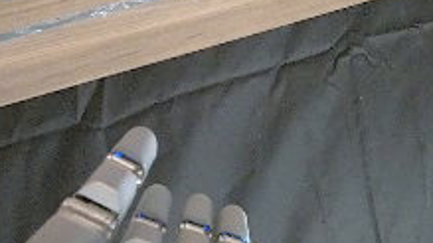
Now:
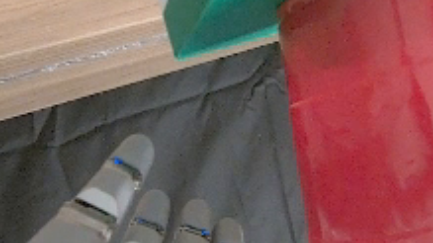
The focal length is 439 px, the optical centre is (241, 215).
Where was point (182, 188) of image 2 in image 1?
[248, 179]
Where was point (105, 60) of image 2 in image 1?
[174, 6]
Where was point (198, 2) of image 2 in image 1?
out of view
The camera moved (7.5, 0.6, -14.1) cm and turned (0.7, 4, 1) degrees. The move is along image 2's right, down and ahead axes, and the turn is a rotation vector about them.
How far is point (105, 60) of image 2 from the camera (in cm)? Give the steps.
Same point in image 1: (174, 6)
Lens distortion: small, but non-square pixels can throw off triangulation
Depth ≈ 54.3 cm
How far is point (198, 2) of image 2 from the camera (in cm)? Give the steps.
Same point in image 1: out of view, so can't triangulate
Depth ≈ 15.9 cm
